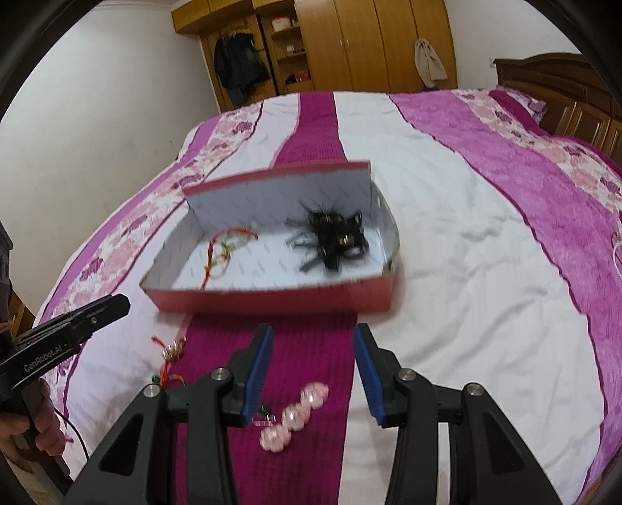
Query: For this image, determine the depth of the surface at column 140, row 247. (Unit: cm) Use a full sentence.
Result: Seen from the camera, the surface at column 140, row 247 lies at a depth of 38.0 centimeters.
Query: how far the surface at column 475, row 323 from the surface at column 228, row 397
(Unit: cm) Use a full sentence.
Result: distance from the surface at column 475, row 323 to the surface at column 228, row 397 is roughly 20.4 centimeters
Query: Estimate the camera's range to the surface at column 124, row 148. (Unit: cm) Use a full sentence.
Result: Looking through the camera, the surface at column 124, row 148 is about 131.6 centimeters away.
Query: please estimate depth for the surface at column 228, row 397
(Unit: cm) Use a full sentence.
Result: The range from the camera to the surface at column 228, row 397 is 6.8 centimeters.
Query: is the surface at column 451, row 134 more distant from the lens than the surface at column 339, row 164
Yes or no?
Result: Yes.
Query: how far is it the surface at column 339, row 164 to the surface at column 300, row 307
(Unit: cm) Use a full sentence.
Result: The distance separating the surface at column 339, row 164 and the surface at column 300, row 307 is roughly 17.4 centimeters.
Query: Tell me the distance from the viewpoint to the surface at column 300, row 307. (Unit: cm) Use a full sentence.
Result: The depth at the surface at column 300, row 307 is 20.8 centimeters.
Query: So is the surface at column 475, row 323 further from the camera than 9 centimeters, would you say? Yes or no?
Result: Yes.
